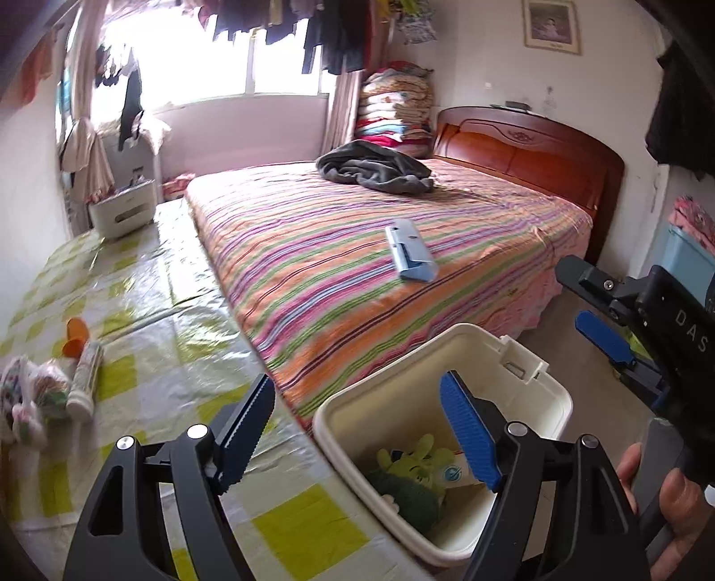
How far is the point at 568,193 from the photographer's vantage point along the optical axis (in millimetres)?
1356

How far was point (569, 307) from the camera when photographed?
123.5 cm

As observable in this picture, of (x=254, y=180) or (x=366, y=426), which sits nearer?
(x=366, y=426)

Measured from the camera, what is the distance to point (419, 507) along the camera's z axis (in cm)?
21.6

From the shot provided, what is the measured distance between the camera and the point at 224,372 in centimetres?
23.4

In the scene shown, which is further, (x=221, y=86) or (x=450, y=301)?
(x=221, y=86)

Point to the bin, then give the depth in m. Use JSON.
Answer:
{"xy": [527, 380], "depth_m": 0.255}

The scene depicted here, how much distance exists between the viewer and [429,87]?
2042 mm

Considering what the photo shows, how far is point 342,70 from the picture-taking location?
186.4 centimetres

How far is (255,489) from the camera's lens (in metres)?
0.149

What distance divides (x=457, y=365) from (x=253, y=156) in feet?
8.962

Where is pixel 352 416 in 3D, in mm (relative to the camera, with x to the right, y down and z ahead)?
(-4, 98, 223)

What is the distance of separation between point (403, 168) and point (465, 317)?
0.667 meters

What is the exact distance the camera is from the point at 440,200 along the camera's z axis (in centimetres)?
81.0

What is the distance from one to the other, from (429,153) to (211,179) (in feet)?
6.877

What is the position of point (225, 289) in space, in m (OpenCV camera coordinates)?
(-0.225, -0.023, 0.426)

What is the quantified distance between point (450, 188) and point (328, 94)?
2.302m

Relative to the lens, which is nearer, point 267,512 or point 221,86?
point 267,512
